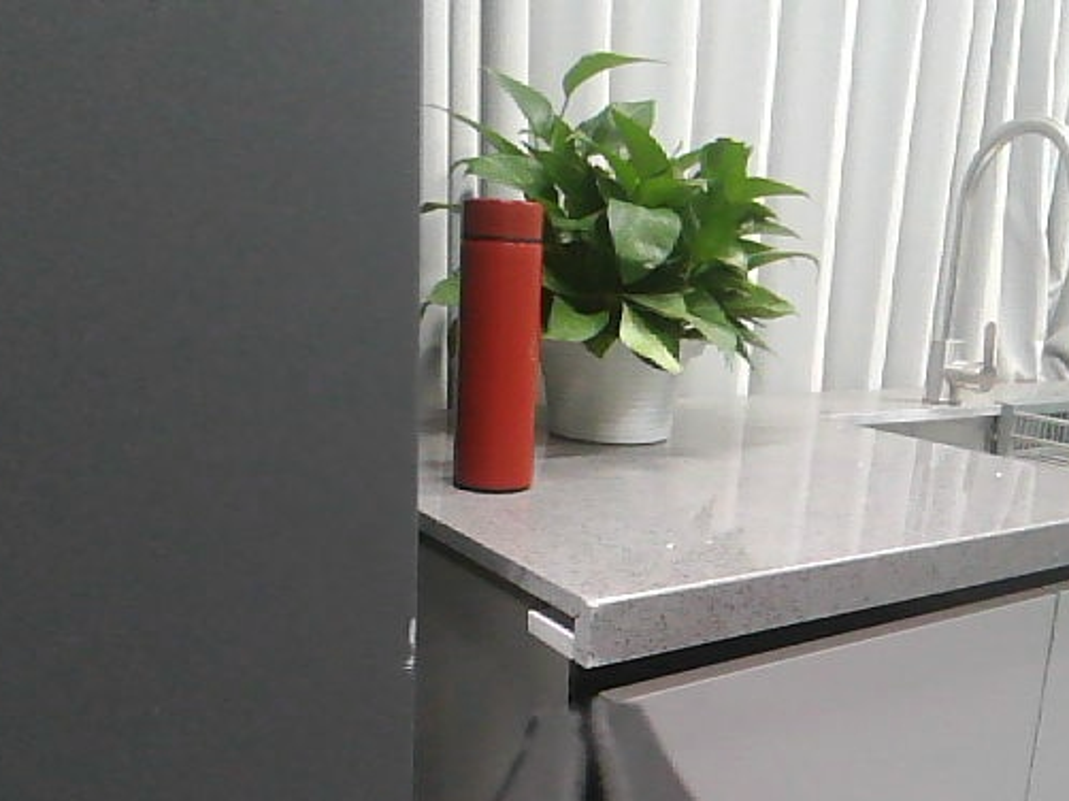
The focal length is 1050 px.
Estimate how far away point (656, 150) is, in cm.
120.1
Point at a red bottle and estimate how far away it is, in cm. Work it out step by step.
Location: (503, 229)
Edge pixels: (460, 344), (537, 346)
Apparent size = √((537 − 460)² + (346 − 344)²) = 77 px
Real size ≈ 6.8 cm
Distance = focal length × real size / apparent size = 1050 × 6.8 / 77 = 92.7 cm
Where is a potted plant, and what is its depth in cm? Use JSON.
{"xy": [654, 243], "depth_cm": 110.8}
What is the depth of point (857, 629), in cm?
82.5
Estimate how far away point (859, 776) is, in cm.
83.6
